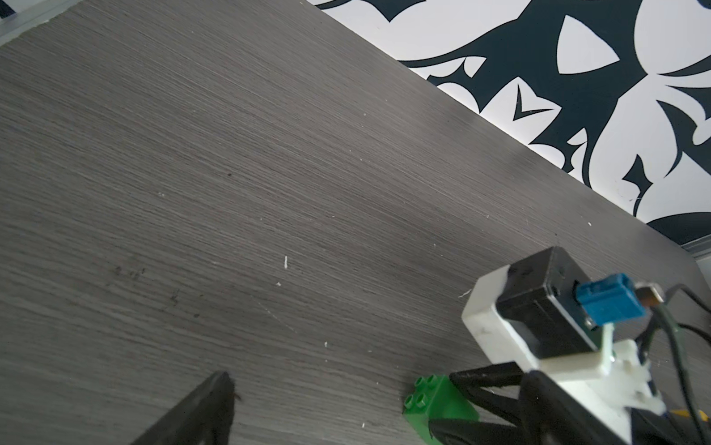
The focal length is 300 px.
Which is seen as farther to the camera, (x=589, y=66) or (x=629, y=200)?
(x=629, y=200)

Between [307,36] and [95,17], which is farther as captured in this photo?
[307,36]

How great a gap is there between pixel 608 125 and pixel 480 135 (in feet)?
0.885

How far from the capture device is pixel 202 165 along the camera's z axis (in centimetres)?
25.8

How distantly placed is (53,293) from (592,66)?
704 millimetres

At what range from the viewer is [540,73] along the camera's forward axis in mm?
500

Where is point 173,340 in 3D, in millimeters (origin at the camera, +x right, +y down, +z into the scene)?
(-111, 68, 193)

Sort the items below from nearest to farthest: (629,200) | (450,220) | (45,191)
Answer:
(45,191) → (450,220) → (629,200)

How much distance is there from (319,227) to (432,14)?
396 millimetres

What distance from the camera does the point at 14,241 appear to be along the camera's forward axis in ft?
0.608

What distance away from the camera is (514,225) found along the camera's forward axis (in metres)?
0.413

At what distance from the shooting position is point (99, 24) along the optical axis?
28.5 centimetres

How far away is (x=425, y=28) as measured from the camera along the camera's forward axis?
1.579ft

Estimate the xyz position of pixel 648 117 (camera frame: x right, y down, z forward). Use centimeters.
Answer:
(53.9, -18.1, 52.0)

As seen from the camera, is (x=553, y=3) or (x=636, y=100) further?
(x=636, y=100)

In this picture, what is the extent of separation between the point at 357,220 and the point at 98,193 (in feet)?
0.649

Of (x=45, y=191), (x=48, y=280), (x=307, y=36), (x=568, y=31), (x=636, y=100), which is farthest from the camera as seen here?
(x=636, y=100)

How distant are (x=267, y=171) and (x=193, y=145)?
6.2cm

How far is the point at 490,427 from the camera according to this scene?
0.160 metres

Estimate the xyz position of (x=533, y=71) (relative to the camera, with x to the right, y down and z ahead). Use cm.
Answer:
(30.8, -24.3, 49.9)

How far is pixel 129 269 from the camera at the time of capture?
20.1cm

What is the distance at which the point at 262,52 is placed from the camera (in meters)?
0.364

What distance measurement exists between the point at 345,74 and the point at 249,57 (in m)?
0.127
